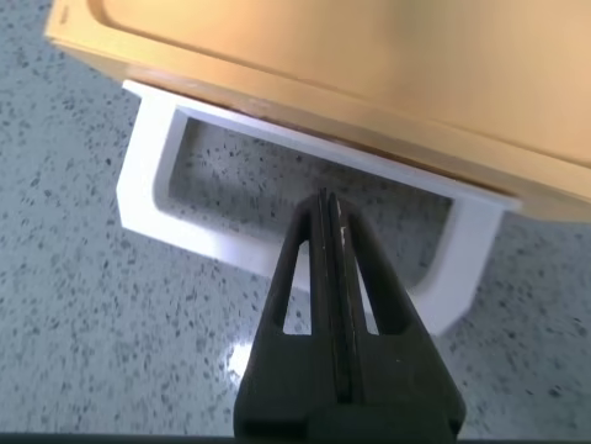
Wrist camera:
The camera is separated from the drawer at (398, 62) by 12 cm.
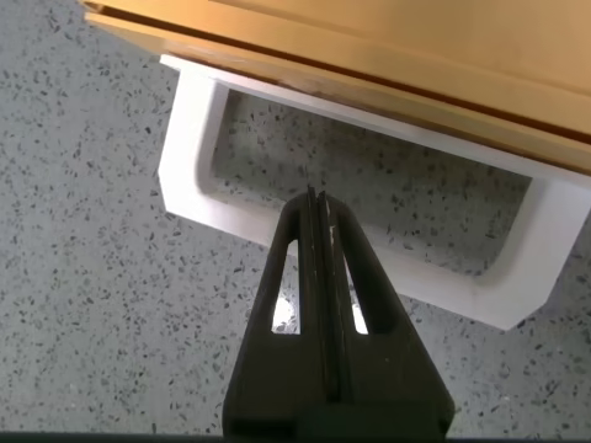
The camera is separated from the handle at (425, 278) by 14 cm.
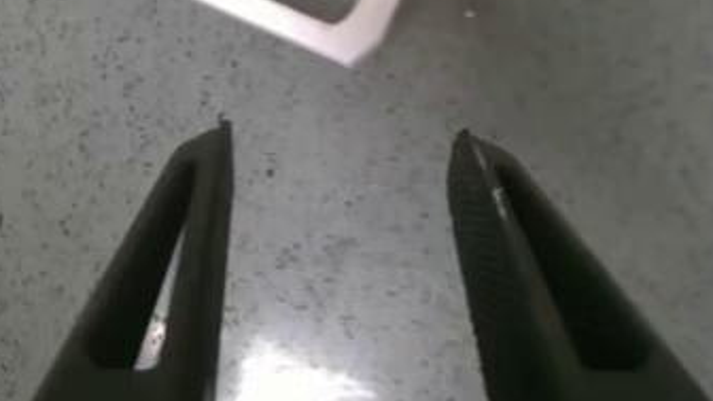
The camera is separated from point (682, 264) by 32 cm.
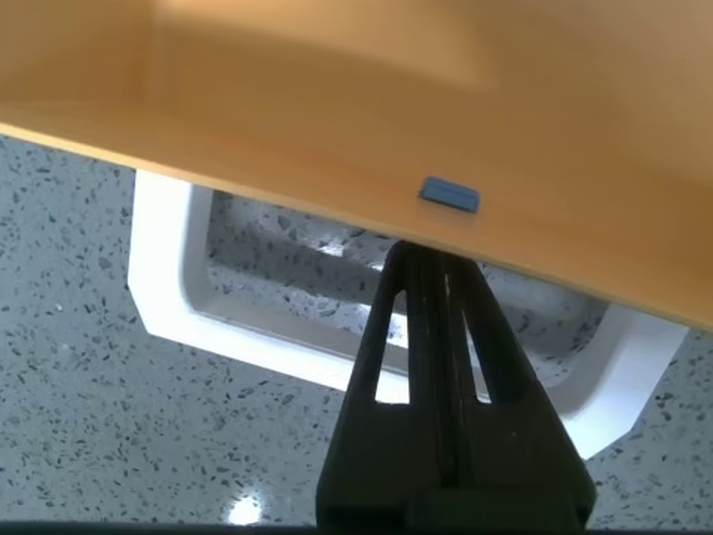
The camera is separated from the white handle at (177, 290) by 15 cm.
